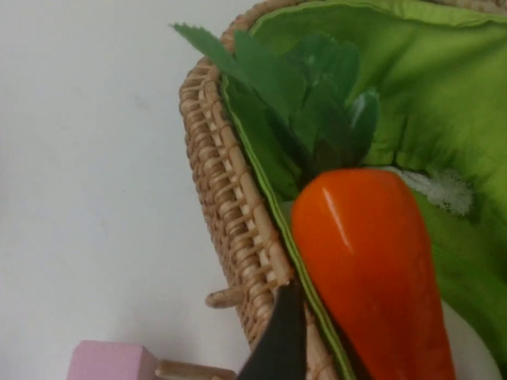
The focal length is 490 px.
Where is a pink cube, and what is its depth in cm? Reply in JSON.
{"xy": [109, 365], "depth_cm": 23.5}
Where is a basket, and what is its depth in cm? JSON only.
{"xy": [254, 260], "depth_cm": 16.4}
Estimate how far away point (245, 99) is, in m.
0.207
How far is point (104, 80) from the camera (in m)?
0.374
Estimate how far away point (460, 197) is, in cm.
27.0
